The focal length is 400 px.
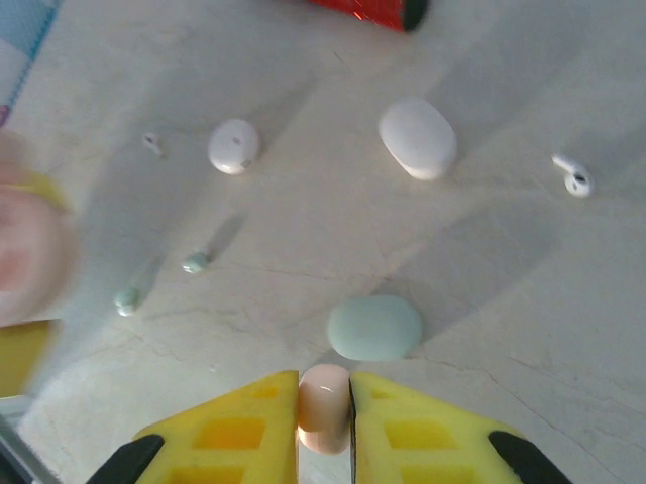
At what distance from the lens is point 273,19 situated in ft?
1.278

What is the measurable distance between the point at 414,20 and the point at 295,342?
0.264 metres

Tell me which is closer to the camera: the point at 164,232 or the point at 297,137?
the point at 297,137

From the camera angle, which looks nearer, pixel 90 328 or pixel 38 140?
pixel 90 328

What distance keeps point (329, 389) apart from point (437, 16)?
320 millimetres

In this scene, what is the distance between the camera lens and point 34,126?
1.776ft

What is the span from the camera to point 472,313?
0.249 metres

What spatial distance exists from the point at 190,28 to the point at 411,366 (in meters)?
0.425

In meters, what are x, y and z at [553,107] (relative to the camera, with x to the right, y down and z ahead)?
(0.154, -0.089, 0.257)

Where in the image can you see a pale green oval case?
(374, 327)

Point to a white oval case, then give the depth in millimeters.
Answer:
(416, 139), 265 millimeters

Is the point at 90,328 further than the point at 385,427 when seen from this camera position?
Yes

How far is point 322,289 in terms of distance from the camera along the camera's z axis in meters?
0.297

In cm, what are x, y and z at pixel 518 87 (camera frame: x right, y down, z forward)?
(13.7, -10.7, 27.0)

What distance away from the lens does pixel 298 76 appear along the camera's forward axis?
0.357m

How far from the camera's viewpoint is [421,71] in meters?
0.305

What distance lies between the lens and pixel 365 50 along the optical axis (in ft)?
1.091

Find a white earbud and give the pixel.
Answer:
(573, 180)

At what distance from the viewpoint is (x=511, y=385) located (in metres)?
0.230

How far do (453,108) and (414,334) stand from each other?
16.5 cm
